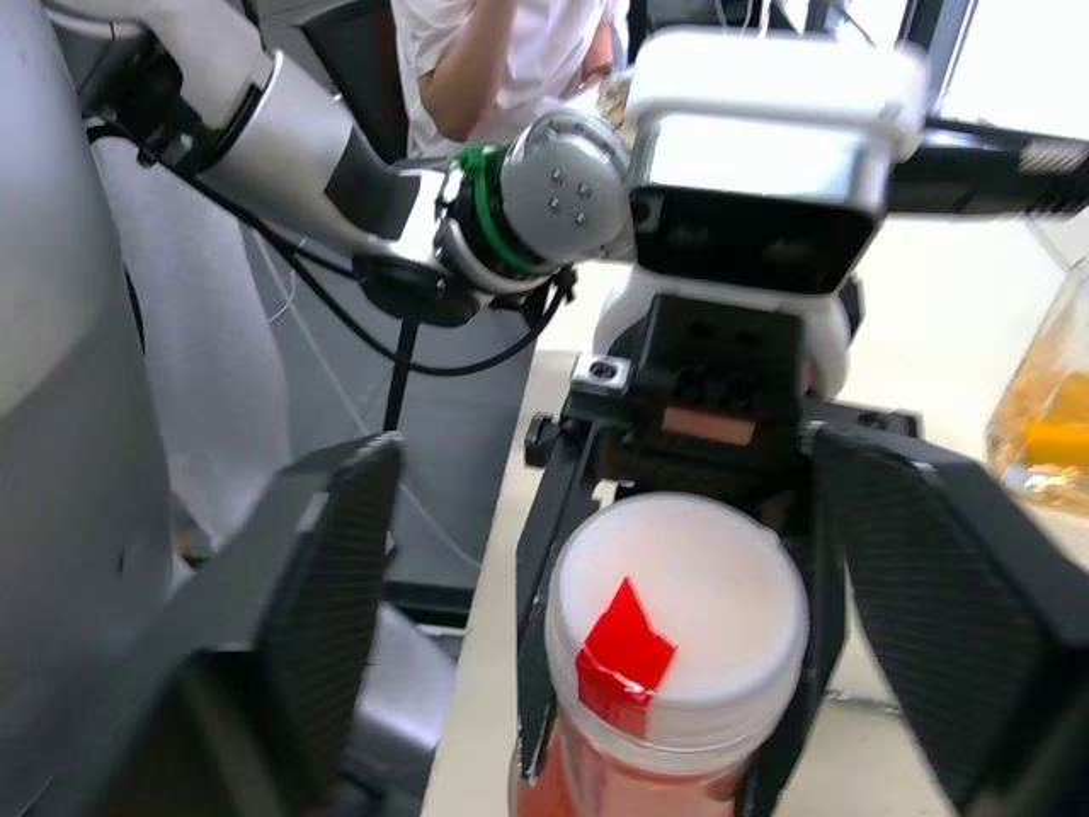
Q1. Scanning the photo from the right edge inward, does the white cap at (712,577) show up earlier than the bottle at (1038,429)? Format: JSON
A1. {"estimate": "no"}

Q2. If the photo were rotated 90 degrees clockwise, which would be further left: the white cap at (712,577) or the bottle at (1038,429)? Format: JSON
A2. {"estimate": "the white cap"}

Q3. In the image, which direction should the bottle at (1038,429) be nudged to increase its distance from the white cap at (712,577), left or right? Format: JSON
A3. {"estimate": "right"}

